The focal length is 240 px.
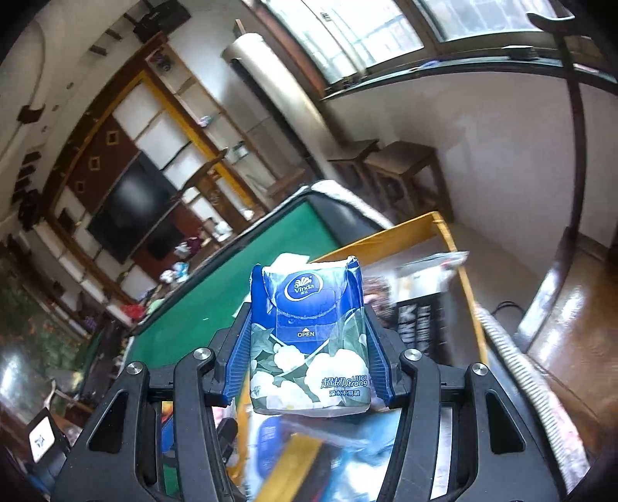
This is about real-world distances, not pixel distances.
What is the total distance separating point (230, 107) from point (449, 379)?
235.0 cm

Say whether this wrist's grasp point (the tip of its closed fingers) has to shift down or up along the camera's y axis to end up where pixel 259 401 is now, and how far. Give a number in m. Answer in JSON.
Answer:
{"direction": "down", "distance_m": 0.025}

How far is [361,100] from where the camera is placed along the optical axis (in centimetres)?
124.8

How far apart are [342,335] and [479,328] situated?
0.11m

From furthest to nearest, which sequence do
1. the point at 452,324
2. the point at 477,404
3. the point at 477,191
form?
the point at 477,191, the point at 452,324, the point at 477,404

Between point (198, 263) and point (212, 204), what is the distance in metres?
0.97

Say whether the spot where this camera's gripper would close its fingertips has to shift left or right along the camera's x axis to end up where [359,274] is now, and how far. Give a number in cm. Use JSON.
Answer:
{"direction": "right", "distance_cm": 2.5}

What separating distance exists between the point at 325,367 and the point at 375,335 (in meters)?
0.02

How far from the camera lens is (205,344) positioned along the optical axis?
0.42m

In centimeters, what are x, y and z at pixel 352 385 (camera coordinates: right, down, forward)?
(2.0, 5.4, 8.5)

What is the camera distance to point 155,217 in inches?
84.43

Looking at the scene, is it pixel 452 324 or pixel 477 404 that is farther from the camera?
pixel 452 324

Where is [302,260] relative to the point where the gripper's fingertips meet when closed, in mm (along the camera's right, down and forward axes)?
(-5, -24, 288)

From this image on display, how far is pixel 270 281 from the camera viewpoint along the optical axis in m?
0.11

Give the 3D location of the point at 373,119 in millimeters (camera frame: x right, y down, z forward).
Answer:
(440, -853, 1312)

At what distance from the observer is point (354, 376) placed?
8.7 cm

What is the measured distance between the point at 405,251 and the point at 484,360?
0.554 ft

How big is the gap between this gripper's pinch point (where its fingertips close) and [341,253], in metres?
0.18

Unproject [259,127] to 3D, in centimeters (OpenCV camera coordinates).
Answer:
(-41.7, -118.1, 199.8)

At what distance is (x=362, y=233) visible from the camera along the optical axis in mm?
366

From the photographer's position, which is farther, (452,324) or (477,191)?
(477,191)

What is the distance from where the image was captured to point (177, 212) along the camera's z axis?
2.25m

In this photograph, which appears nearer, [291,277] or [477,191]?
[291,277]

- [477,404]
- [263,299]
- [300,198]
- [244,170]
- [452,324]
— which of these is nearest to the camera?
[477,404]

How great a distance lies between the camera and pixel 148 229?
2.19 m

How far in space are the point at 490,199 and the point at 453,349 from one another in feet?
3.28

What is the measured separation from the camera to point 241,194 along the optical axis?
218.8 cm
